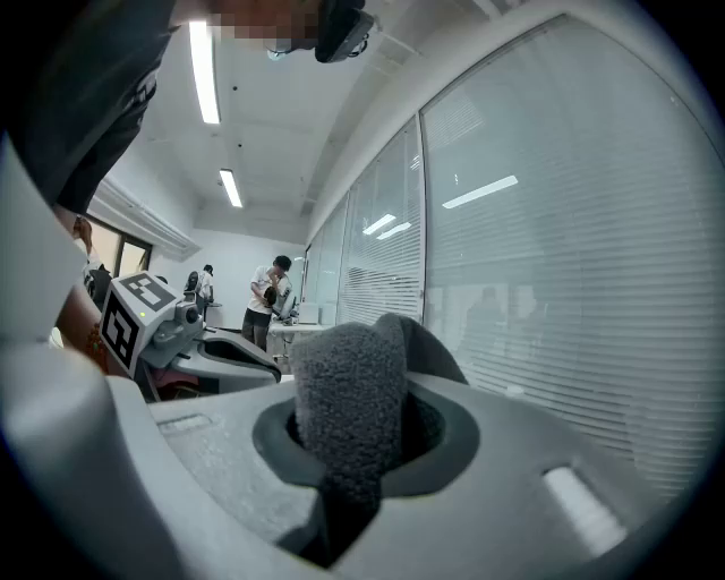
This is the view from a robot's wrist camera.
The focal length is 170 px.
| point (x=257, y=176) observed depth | 266 cm. |
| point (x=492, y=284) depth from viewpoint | 49 cm. |
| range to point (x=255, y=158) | 222 cm. |
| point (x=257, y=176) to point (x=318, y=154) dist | 134 cm. |
